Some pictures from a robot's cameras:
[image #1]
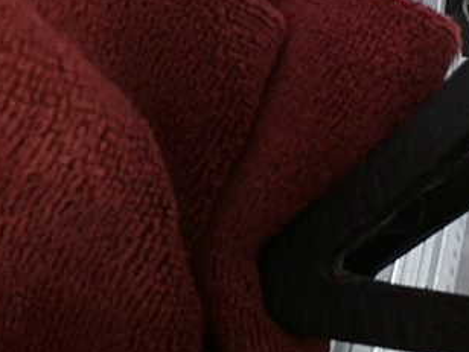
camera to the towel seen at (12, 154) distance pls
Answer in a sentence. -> The towel seen at (12, 154) has a depth from the camera of 57 mm.
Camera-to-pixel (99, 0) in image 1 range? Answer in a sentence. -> The distance from the camera to pixel (99, 0) in image 1 comes out to 67 mm.
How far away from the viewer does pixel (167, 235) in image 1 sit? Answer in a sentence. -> Along the camera's viewing axis, pixel (167, 235) in image 1 is 73 mm out.
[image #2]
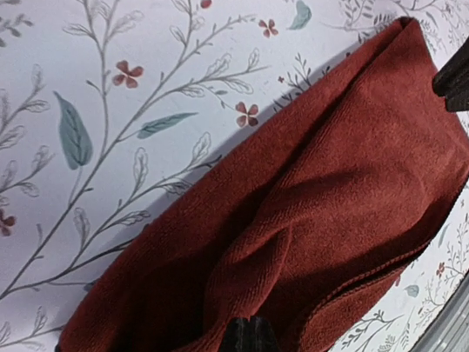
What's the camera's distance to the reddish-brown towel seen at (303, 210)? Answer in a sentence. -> The camera sees the reddish-brown towel seen at (303, 210) at a depth of 142 mm.
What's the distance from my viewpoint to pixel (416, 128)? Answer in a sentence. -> The depth of pixel (416, 128) is 190 mm.
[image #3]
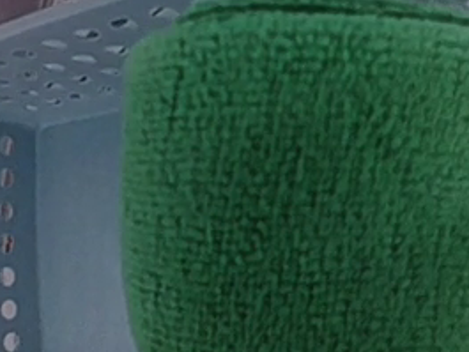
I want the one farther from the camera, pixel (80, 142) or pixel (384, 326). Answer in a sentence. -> Measured from the camera, the farther of pixel (80, 142) and pixel (384, 326) is pixel (80, 142).
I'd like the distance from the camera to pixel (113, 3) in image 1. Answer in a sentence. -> As far as I can tell, pixel (113, 3) in image 1 is 68 mm from the camera.
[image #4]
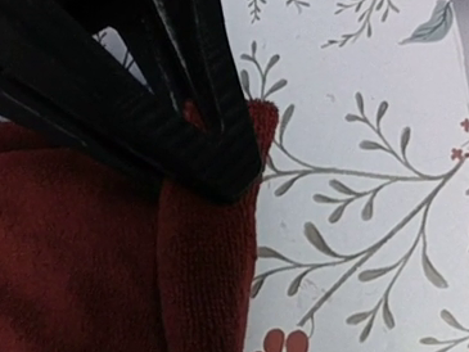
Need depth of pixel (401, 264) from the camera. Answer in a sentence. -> The camera sees pixel (401, 264) at a depth of 113 mm.
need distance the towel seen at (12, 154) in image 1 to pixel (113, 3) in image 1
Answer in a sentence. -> The real-world distance between the towel seen at (12, 154) in image 1 and pixel (113, 3) in image 1 is approximately 26 mm.
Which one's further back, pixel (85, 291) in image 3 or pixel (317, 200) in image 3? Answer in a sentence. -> Comparing pixel (85, 291) in image 3 with pixel (317, 200) in image 3, the object at greater depth is pixel (85, 291) in image 3.
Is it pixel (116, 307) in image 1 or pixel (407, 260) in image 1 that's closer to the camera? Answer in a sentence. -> Depth-wise, of pixel (116, 307) in image 1 and pixel (407, 260) in image 1, the nearer is pixel (116, 307) in image 1.
